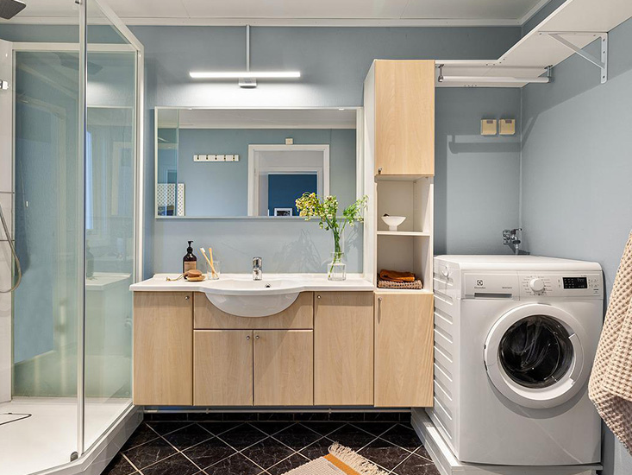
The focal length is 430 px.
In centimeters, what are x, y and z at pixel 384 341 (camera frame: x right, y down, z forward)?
(38, 57, 237)

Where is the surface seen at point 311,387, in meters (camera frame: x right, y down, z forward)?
(-0.03, 0.82, 2.36)

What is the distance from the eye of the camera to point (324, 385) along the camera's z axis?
236 cm

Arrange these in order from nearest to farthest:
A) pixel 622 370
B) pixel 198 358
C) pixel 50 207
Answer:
pixel 622 370, pixel 50 207, pixel 198 358

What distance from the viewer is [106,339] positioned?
2.16 metres

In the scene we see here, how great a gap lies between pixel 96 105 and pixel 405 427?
96.0 inches

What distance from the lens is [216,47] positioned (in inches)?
109

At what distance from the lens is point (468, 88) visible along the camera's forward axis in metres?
2.80

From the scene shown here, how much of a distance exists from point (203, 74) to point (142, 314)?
150 centimetres

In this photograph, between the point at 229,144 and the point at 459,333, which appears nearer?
the point at 459,333

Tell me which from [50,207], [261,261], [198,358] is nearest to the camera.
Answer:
[50,207]

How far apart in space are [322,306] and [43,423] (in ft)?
4.62

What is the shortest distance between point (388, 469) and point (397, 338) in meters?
0.65

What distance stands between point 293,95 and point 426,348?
1.75 metres

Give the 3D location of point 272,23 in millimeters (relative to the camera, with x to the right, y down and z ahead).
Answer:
(-276, -1352, 2754)

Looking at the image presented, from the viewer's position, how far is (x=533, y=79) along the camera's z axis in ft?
8.01

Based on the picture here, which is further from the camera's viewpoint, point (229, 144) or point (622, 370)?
point (229, 144)

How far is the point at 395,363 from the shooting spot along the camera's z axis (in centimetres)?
238

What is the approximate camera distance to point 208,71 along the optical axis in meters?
2.77

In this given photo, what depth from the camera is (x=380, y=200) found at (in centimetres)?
274

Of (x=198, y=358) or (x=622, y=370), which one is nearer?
(x=622, y=370)

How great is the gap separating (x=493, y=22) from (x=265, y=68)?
148 cm

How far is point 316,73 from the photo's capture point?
2789 millimetres
